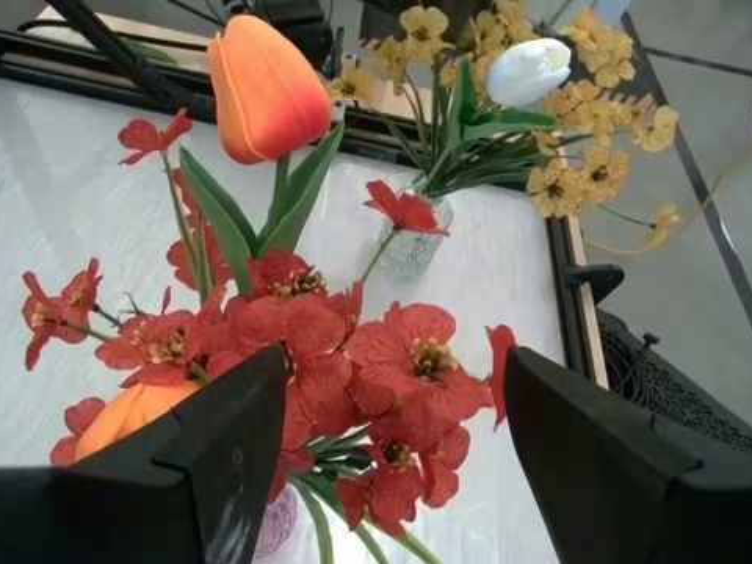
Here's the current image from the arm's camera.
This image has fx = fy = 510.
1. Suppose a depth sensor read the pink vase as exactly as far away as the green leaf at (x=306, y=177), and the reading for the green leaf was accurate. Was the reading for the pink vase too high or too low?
Too low
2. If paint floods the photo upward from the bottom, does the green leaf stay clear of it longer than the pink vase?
Yes
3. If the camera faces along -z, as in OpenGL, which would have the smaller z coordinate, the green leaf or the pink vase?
The pink vase
